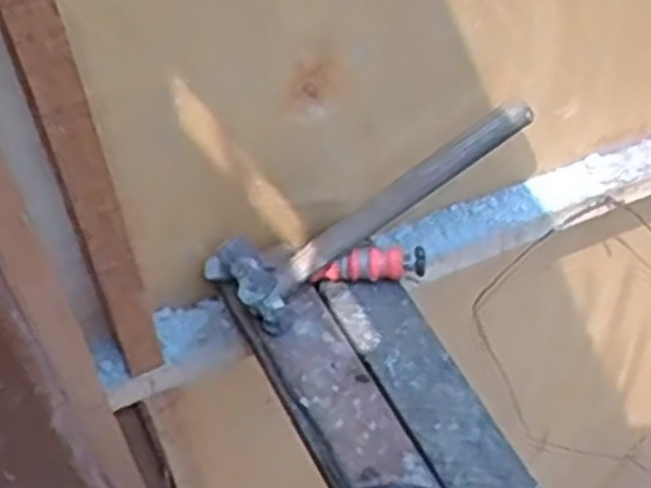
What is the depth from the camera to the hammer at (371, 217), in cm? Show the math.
Opposite edges: (259, 321), (522, 101)
Actual size across the view ≈ 32.7 cm
Apparent size = √((522 - 259)² + (321 - 101)²) = 343 px
Focal length ≈ 910 px
Depth = focal length · actual size / apparent size = 910 · 32.7 / 343 = 86.8 cm
